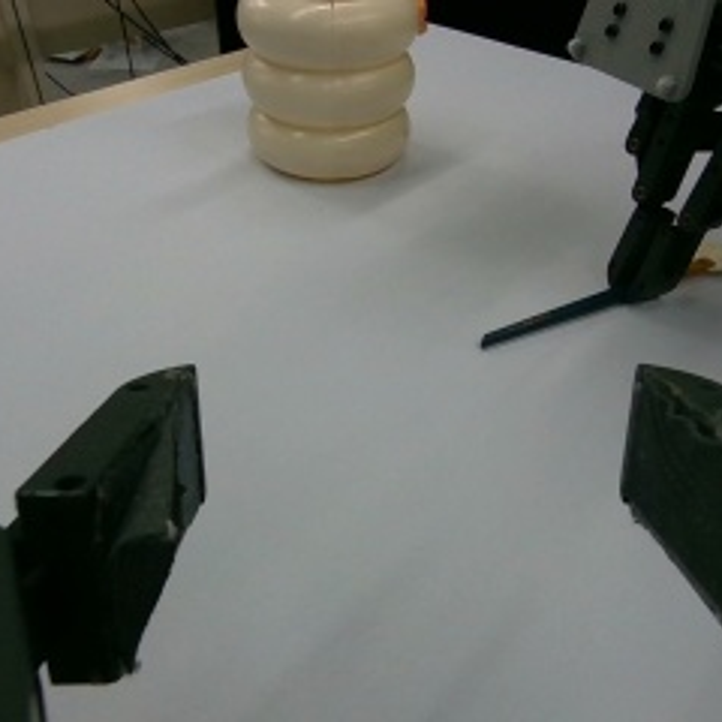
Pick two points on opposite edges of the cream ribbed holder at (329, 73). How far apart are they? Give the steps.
Actual size ≈ 9.4 cm
Edges: (248, 90), (410, 90)
Size in the image = 410 - 248 = 162 px
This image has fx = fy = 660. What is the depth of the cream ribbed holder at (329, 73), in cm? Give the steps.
Distance from the camera = focal length * actual size / size in the image = 660 * 9.4 / 162 = 38.3 cm
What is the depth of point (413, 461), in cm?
24.3
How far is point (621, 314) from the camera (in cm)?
31.4
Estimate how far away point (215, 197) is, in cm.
38.4
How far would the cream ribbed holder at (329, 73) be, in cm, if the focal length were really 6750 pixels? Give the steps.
Distance from the camera = focal length * actual size / size in the image = 6750 * 9.4 / 162 = 391.7 cm
